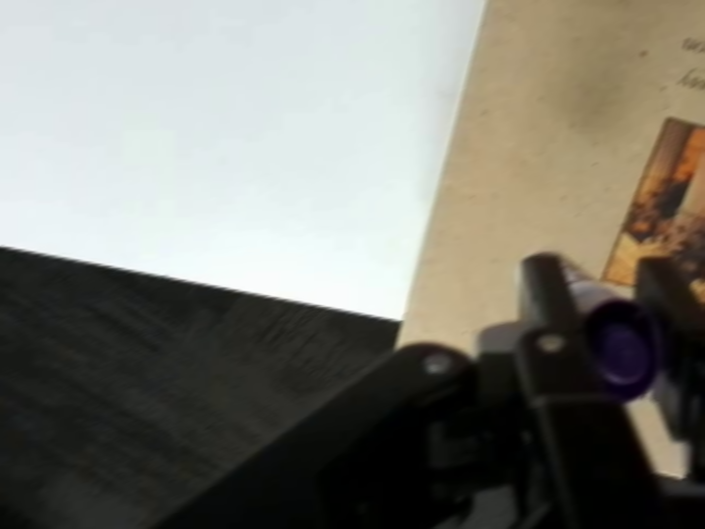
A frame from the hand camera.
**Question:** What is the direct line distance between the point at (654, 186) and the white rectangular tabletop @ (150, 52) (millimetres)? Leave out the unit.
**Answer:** 238

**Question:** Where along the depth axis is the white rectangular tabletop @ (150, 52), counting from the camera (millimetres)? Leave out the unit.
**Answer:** 381

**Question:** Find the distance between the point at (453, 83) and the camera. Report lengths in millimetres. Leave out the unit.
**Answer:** 362

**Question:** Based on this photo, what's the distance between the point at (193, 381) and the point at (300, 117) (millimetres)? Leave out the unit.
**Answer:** 994

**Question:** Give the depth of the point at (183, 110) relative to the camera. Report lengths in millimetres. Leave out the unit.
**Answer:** 393

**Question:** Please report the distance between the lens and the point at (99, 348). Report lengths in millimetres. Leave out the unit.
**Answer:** 1316

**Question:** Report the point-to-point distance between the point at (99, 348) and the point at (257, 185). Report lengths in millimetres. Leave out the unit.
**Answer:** 985

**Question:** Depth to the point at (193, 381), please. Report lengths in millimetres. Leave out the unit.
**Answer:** 1319

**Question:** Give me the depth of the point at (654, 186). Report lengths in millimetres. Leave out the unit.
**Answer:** 271

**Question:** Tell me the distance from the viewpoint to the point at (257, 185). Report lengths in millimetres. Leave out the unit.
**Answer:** 407

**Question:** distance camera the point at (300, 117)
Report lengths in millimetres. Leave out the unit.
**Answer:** 384

